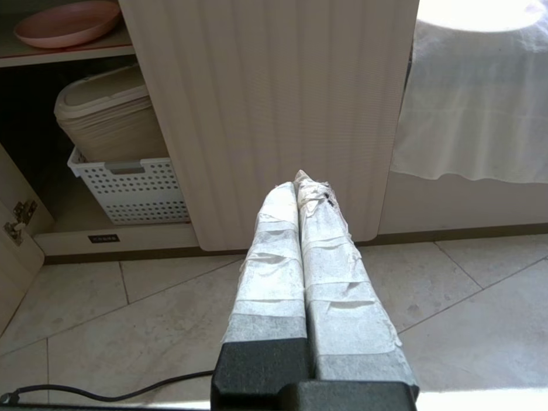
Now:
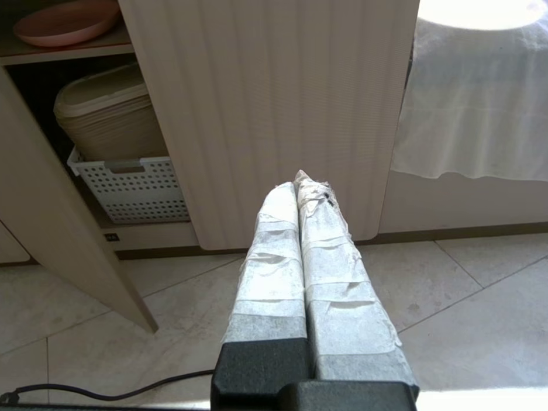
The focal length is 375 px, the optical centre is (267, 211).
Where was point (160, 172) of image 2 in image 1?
[160, 173]
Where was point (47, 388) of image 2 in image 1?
[47, 389]
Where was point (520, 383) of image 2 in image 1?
[520, 383]
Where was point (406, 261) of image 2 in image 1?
[405, 262]
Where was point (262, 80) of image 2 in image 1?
[262, 81]
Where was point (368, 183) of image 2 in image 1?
[368, 184]
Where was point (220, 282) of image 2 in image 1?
[220, 282]
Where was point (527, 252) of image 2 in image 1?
[527, 253]
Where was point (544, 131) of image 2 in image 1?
[543, 132]
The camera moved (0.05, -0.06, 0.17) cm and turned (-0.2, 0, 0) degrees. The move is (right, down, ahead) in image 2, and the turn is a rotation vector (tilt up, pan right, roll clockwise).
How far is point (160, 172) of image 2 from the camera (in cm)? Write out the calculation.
Match in image 1: (160, 173)
Lens distortion: small
Corrected for the turn = (160, 173) rotated by (0.2, 0, 0) degrees = (160, 172)
Shift in x = 160 - 160 = 0 px, too small to triangulate
Estimated depth: about 79.6 cm
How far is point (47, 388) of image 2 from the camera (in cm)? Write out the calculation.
Match in image 1: (47, 389)
Lens distortion: small
Corrected for the turn = (47, 389) rotated by (0.2, 0, 0) degrees = (47, 387)
Shift in y = 387 - 388 = -1 px, too small to triangulate
Estimated depth: about 73.1 cm
